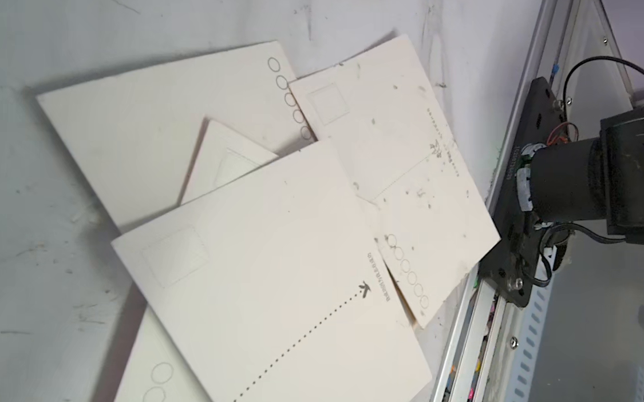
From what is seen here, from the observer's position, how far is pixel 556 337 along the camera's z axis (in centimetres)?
34.8

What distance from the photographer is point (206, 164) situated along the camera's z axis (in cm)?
17.3

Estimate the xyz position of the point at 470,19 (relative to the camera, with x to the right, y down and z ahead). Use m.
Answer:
(0.117, -0.133, 0.298)

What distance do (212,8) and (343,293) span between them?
0.135 meters

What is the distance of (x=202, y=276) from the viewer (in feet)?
0.548

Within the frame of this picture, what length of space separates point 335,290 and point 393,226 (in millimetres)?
56

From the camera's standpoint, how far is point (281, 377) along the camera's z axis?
17.9 centimetres

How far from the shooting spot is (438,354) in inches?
9.76

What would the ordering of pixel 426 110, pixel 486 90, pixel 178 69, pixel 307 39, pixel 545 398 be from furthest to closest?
pixel 545 398 > pixel 486 90 > pixel 426 110 > pixel 307 39 > pixel 178 69

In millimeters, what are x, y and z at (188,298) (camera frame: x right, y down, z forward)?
(-51, 37, 163)

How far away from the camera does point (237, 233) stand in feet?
0.579

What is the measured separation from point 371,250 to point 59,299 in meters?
0.134

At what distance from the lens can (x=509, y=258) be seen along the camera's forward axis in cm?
29.3

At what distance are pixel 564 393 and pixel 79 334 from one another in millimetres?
417

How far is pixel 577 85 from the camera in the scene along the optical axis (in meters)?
0.410

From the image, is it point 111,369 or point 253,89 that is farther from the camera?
point 253,89

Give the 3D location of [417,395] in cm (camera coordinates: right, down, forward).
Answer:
(6.2, 11.8, 23.3)

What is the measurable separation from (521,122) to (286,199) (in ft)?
0.813

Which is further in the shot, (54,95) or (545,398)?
(545,398)

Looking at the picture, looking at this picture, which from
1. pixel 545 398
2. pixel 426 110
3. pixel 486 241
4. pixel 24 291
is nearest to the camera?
pixel 24 291

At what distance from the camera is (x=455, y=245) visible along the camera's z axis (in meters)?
0.264

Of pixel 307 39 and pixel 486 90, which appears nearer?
pixel 307 39

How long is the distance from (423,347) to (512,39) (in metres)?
0.266
